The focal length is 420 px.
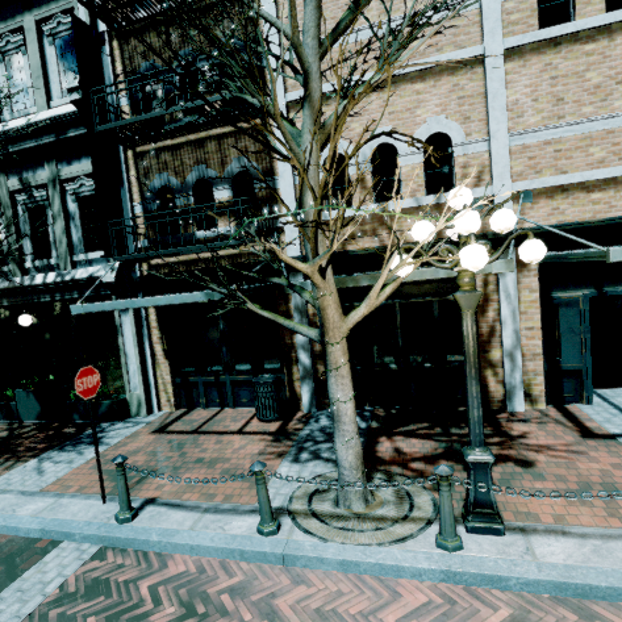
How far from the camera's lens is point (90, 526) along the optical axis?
5222mm

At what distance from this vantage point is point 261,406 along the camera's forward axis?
8.73m

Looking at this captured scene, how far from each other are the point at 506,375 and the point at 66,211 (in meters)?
10.6

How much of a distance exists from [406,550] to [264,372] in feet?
18.8

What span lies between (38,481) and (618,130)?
11.5 metres

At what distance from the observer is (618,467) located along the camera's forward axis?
19.9 feet

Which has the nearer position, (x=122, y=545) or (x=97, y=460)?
(x=122, y=545)

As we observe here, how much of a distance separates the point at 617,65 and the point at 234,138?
6.96 meters

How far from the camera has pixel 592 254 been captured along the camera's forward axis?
594cm

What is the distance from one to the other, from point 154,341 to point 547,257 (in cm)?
842

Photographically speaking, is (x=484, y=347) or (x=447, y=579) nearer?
(x=447, y=579)

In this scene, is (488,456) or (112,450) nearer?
(488,456)

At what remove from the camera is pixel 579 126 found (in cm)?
786

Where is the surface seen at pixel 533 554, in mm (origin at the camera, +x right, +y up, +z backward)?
(2161, -2403, -4364)

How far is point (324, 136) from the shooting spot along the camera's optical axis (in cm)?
495

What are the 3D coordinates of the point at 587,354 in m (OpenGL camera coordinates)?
(5.03, -0.81, -8.31)

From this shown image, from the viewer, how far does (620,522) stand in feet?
15.9

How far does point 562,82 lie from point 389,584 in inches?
331

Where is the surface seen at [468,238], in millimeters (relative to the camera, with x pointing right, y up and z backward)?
(1452, 676, -4123)

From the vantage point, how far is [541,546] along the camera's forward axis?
448 centimetres

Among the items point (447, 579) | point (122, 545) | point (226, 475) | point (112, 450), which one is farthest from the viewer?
point (112, 450)

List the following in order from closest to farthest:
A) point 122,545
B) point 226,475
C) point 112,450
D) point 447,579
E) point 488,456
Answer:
1. point 447,579
2. point 488,456
3. point 122,545
4. point 226,475
5. point 112,450

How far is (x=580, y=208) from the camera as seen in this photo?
7999 millimetres
